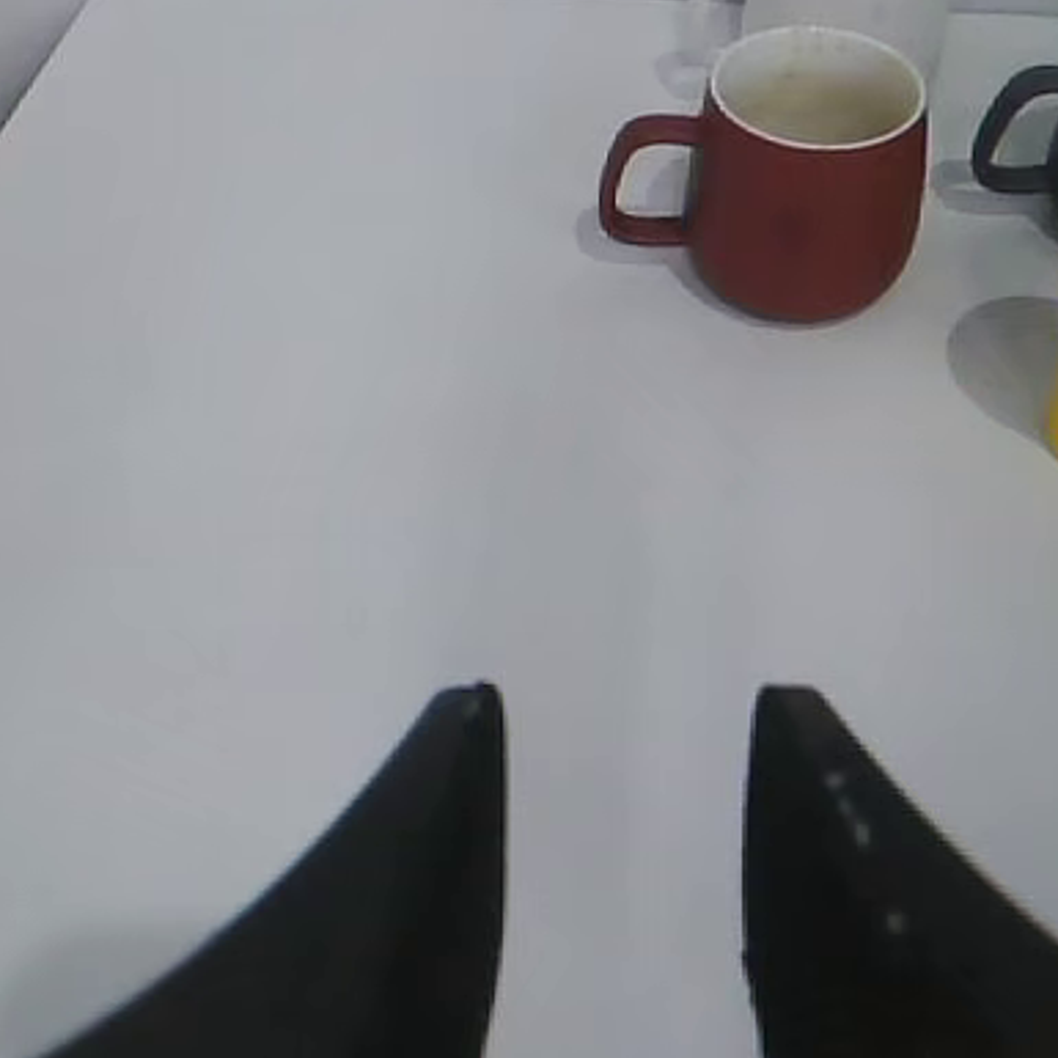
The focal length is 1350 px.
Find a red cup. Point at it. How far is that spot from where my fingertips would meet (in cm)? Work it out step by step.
Where the fingertips would meet: at (624, 826), depth ≈ 12.0 cm
Red cup: at (842, 232), depth ≈ 46.8 cm
Ahead = object depth - fingertip depth = 46.8 - 12.0 = 34.8 cm
Right of the fingertips ≈ 8.3 cm
Down from the fingertips ≈ -10.3 cm
Total distance = √(ahead² + right² + down²) = √(34.8² + 8.3² + (-10.3)²) = 37.2 cm
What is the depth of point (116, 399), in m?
0.481
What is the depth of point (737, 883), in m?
0.359
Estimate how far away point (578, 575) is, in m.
0.429
